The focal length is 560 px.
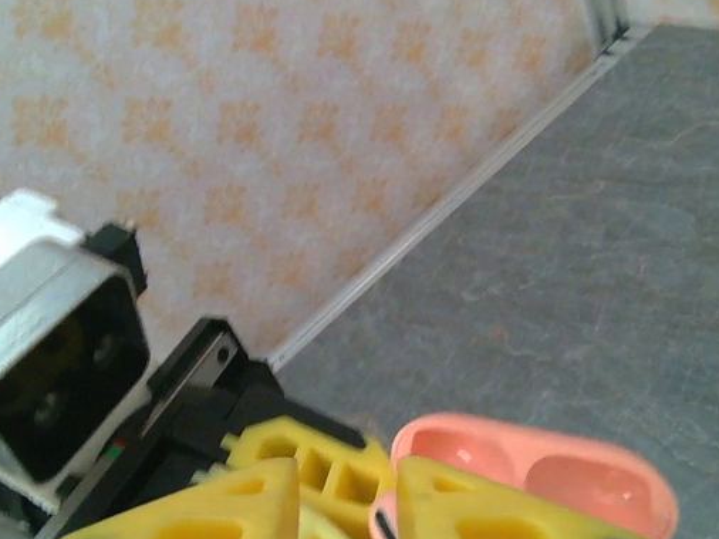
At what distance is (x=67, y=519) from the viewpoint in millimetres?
150

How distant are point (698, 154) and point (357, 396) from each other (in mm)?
413

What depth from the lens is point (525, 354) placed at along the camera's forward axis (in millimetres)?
506

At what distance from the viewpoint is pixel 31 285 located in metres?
0.12

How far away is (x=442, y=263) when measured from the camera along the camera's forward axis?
2.058 ft

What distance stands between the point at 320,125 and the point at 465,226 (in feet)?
0.67

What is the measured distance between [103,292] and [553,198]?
55.3 cm

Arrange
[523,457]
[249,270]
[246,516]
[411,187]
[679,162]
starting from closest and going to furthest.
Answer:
[246,516], [523,457], [679,162], [249,270], [411,187]

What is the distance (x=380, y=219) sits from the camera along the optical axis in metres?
0.74

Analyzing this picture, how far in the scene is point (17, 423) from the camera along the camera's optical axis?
0.388 ft

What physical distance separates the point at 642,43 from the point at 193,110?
54.4 cm

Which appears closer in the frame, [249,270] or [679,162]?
[679,162]

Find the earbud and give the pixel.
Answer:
(387, 534)

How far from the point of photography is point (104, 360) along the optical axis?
0.456ft

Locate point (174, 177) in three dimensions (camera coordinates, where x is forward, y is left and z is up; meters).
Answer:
(0.589, 0.198, 0.099)

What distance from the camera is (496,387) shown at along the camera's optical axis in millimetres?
500

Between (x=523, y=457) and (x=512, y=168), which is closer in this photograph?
(x=523, y=457)

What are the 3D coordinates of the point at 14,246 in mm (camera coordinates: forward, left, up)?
(144, 91, 6)

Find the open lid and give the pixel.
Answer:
[554, 484]
